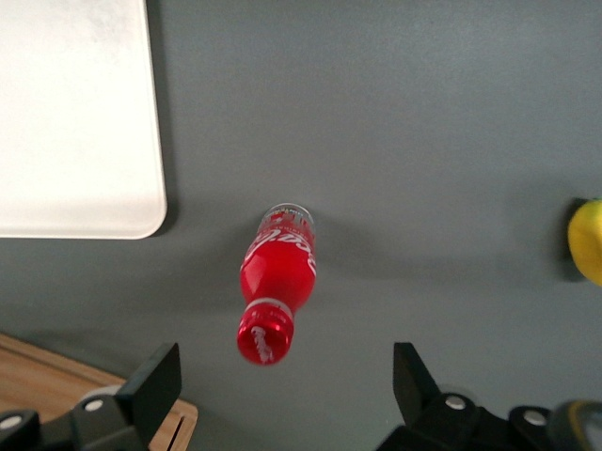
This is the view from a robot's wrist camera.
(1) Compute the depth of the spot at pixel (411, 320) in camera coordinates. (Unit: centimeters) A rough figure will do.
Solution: 38 cm
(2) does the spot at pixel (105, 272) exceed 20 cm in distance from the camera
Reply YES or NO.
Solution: YES
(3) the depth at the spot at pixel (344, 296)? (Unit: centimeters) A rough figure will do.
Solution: 37 cm
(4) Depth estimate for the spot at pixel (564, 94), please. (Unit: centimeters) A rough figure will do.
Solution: 31 cm
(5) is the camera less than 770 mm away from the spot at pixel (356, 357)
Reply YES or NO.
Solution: YES
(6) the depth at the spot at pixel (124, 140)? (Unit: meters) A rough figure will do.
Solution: 0.32 m
